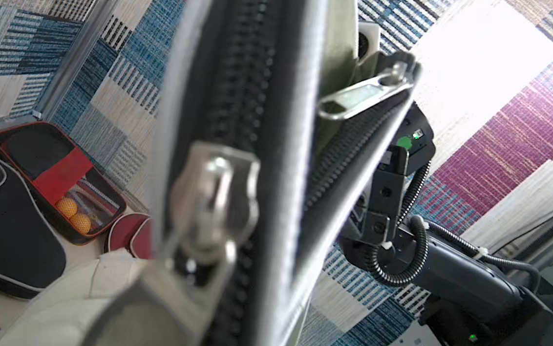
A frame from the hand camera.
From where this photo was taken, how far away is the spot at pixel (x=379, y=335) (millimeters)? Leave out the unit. 903
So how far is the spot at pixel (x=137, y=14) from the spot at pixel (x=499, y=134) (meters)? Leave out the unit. 0.794
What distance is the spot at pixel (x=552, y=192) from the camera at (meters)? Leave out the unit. 0.772
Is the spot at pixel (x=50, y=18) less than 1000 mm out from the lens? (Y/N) Y
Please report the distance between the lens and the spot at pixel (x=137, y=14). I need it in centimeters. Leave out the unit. 67.9
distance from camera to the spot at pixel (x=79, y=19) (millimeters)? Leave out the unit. 641
